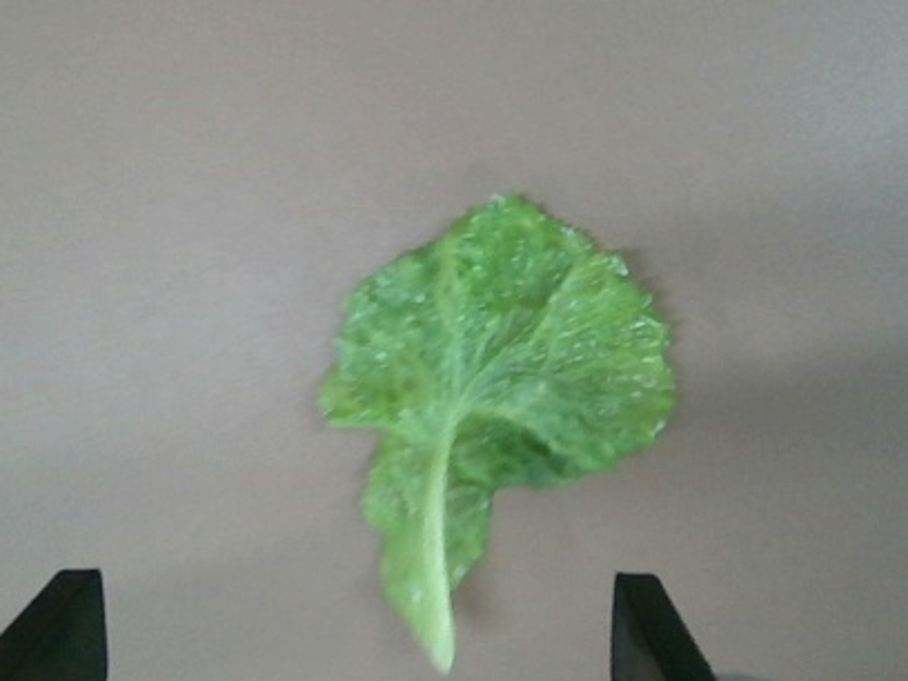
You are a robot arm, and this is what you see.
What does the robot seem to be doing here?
It seems to be getting ready to pick something up from the surface.

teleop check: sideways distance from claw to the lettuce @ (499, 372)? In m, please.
0.043 m to the right

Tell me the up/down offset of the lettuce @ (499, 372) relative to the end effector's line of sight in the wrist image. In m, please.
0.019 m up

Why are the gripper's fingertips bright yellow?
They aren't yellow; they're black.

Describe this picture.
A single green lettuce leaf with a pale stem lies on a plain brownish-grey surface, with two dark gripper tips at the bottom edge.

